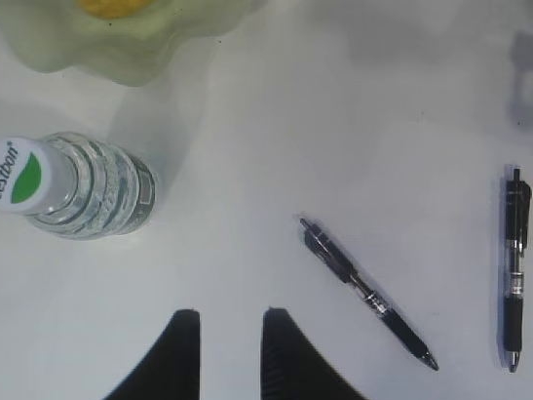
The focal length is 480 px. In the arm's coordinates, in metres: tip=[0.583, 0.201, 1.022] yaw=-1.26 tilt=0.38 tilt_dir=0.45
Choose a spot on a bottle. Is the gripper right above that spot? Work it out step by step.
Bottle: at (77, 185)
Going straight down, the gripper lands at: (244, 261)
Gap right in the image ~ -0.074 m
Gap up in the image ~ 0.046 m
Image right, in the arm's axes = (cos(yaw), sin(yaw)) = (cos(-1.26), sin(-1.26)) = (0.306, -0.952)
Image up, in the arm's axes = (-sin(yaw), cos(yaw)) = (0.952, 0.306)
Move = gap right * image right + gap up * image up = -0.074 * (0.306, -0.952) + 0.046 * (0.952, 0.306) = (0.021, 0.085) m
Target = tip + move = (0.583, 0.201) + (0.021, 0.085) = (0.604, 0.286) m
Length of the move = sqrt(0.021**2 + 0.085**2) = 0.088 m
Lined up (within 0.02 m)? 0.088 >= 0.02, so no
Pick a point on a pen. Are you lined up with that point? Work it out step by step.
Pen: at (317, 241)
Going straight down, the gripper lands at: (244, 261)
Gap right in the image ~ 0.054 m
Gap up in the image ~ 0.015 m
Image right, in the arm's axes = (cos(yaw), sin(yaw)) = (cos(-1.26), sin(-1.26)) = (0.306, -0.952)
Image up, in the arm's axes = (-sin(yaw), cos(yaw)) = (0.952, 0.306)
Move = gap right * image right + gap up * image up = 0.054 * (0.306, -0.952) + 0.015 * (0.952, 0.306) = (0.031, -0.047) m
Target = tip + move = (0.583, 0.201) + (0.031, -0.047) = (0.614, 0.154) m
Length of the move = sqrt(0.031**2 + (-0.047)**2) = 0.056 m
Lined up (within 0.02 m)? 0.056 >= 0.02, so no
